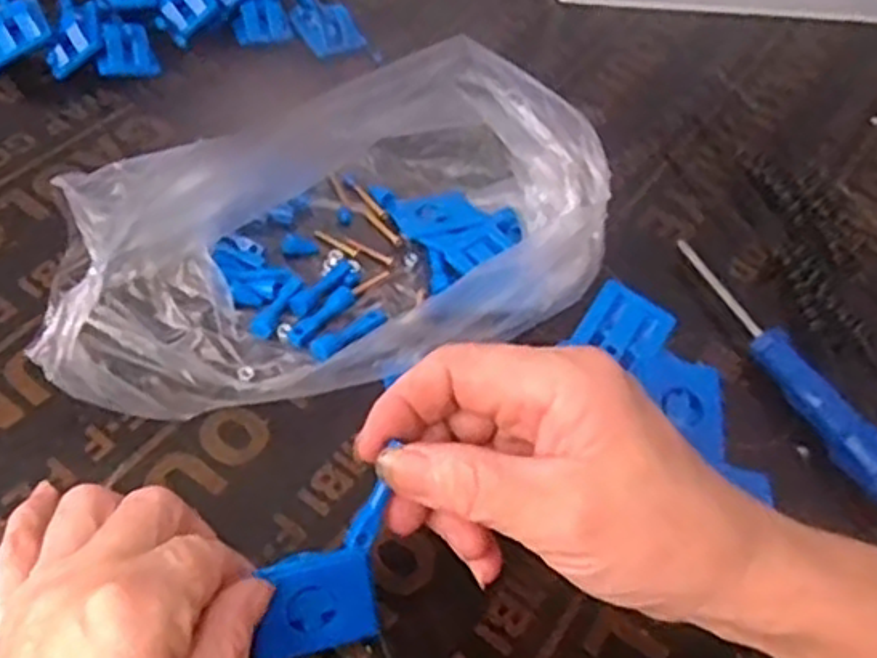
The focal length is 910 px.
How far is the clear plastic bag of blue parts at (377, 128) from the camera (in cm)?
40.1
